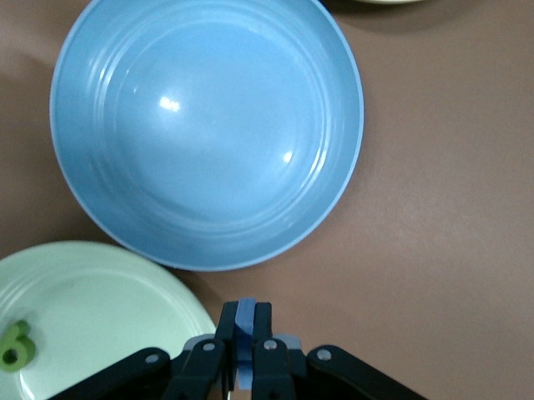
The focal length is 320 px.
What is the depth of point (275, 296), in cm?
24.0
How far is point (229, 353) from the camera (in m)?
0.124
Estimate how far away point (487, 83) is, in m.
0.231
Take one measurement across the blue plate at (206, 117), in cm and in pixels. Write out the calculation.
Physical size ≈ 19.5 cm
Edge pixels: (52, 135), (361, 135)
Size in pixels = 361 - 52 = 309 px
